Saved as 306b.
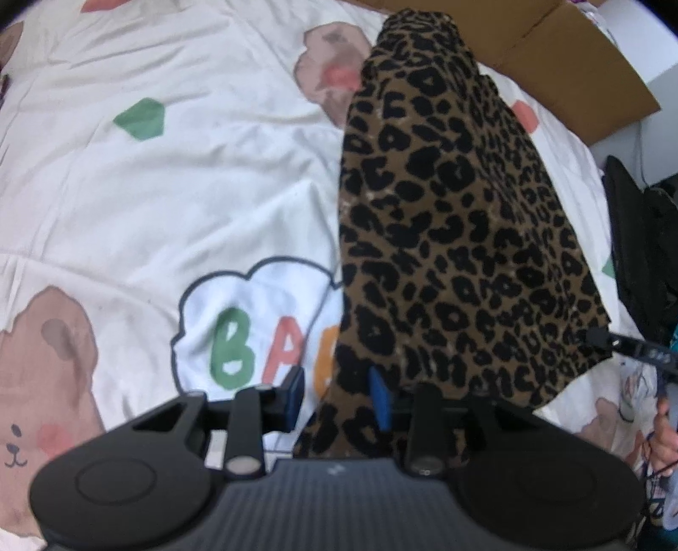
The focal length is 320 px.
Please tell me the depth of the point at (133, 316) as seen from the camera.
162 mm

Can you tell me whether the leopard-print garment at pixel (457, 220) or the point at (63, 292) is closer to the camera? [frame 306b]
The point at (63, 292)

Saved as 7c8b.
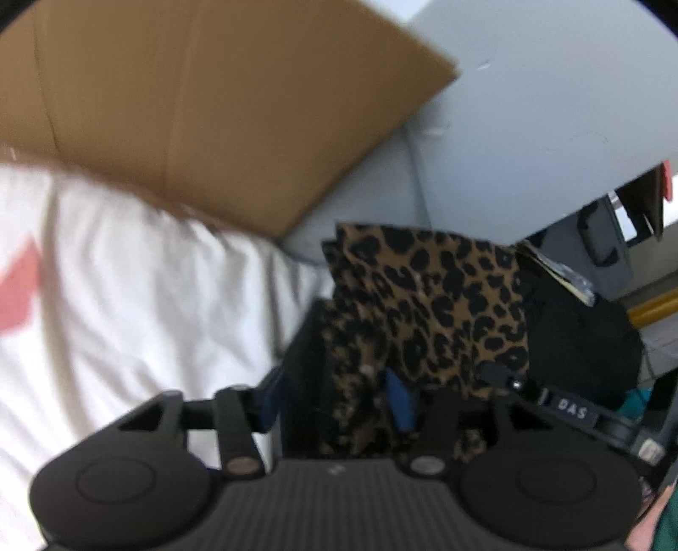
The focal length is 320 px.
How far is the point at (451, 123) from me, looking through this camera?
206 mm

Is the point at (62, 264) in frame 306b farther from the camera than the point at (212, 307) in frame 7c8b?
No

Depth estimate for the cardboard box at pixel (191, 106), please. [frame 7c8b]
161 mm

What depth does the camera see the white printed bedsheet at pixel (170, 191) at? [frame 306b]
184 mm

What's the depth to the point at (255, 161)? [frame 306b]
203 mm

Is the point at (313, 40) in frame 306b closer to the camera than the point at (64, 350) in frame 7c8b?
No

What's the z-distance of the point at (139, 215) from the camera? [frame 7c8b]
215 mm

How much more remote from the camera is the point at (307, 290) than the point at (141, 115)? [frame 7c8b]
100 mm

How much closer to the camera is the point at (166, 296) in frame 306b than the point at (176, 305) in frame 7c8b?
40 mm

